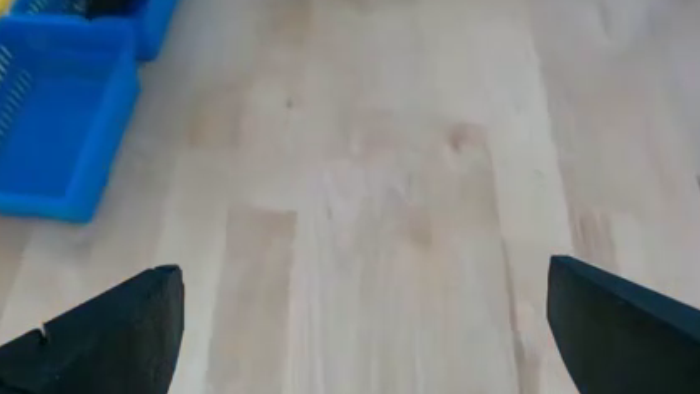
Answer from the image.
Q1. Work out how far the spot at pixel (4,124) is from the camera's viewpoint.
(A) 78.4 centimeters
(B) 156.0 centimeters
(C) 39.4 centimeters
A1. C

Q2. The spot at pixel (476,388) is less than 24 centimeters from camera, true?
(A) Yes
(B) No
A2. B

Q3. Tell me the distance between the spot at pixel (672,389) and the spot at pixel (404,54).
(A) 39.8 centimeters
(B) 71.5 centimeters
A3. A

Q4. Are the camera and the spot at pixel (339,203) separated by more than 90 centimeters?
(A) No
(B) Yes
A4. A

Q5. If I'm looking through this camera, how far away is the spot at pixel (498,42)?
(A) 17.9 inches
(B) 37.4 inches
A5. A

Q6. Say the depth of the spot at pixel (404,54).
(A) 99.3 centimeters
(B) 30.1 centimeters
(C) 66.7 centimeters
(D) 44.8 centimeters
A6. D

